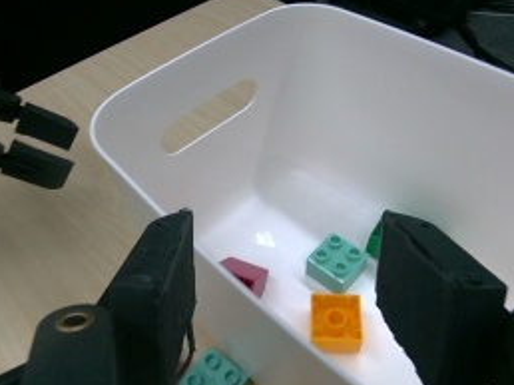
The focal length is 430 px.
If detections are sorted by top-left-origin y in ascending order, which comes first, the mint brick at [337, 262] or the orange brick at [337, 324]?
Options: the orange brick | the mint brick
the mint brick
In a per-half count of items, which half's total, right or left, does the mint brick at [337, 262] add to?
Options: left | right
right
In top-left-origin pixel coordinates, is the y of the mint brick at [337, 262] minus the y of the orange brick at [337, 324] positive or negative?
Options: positive | negative
negative
